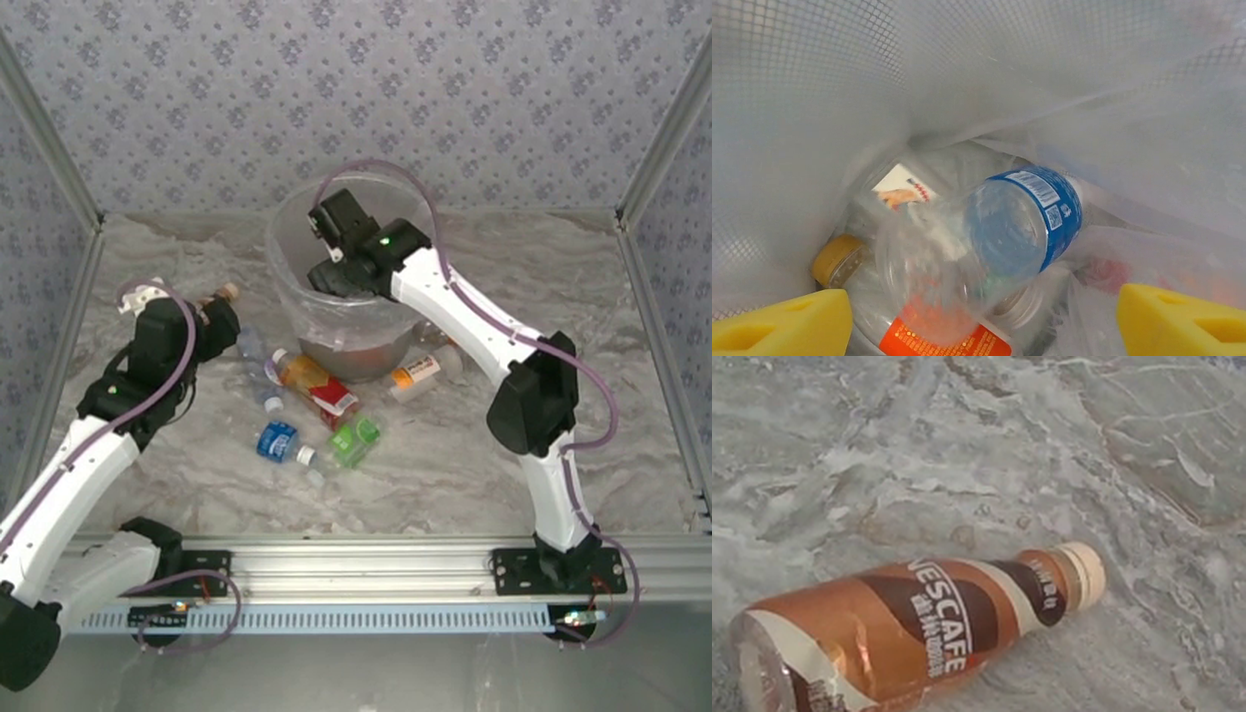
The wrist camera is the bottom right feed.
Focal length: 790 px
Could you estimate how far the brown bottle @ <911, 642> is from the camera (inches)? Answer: Roughly 11.5 in from the viewpoint.
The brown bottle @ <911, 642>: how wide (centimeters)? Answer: Approximately 5.3 cm.
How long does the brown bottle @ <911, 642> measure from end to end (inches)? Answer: I'd guess 6.6 in.
